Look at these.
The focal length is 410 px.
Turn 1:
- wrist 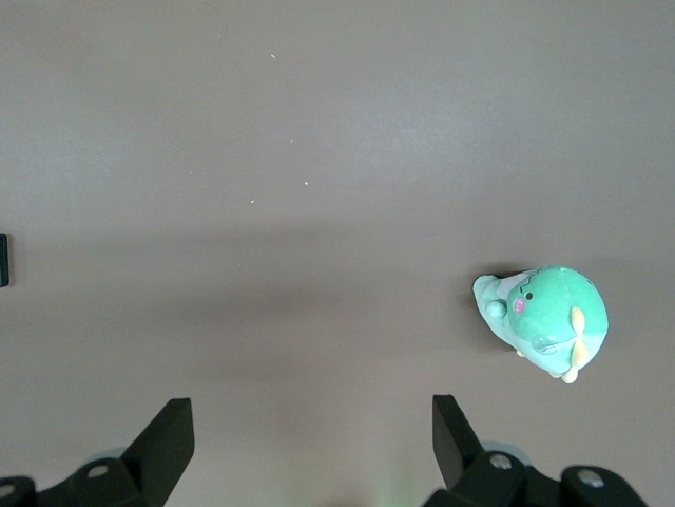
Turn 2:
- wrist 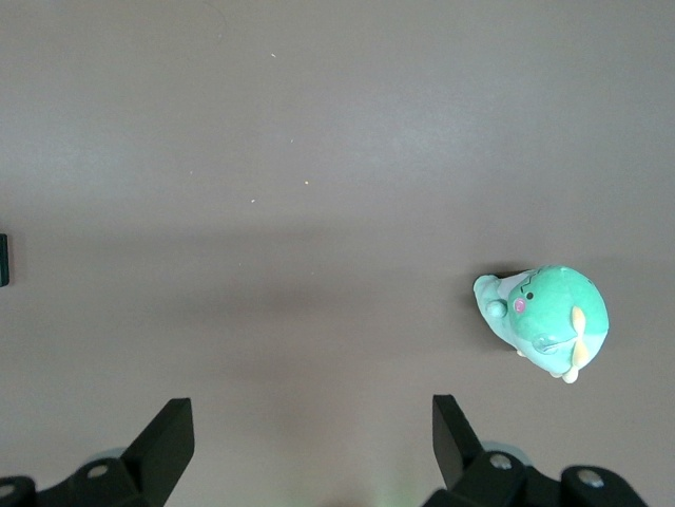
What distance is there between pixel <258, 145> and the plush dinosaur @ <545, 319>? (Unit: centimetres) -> 43.5 cm.
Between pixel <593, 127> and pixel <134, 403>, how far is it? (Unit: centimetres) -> 81.8 cm.
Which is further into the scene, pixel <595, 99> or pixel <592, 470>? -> Pixel <595, 99>.
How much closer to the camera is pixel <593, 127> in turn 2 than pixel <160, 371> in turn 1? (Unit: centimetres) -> 9.7 cm.
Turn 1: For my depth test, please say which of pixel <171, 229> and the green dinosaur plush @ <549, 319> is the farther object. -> Pixel <171, 229>.
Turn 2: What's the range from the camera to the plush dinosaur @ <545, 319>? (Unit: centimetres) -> 44.5 cm.
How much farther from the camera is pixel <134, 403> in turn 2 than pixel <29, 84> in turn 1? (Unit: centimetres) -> 9.1 cm.
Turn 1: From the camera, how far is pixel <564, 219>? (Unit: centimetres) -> 58.8 cm.
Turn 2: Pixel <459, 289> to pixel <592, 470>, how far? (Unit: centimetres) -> 52.9 cm.
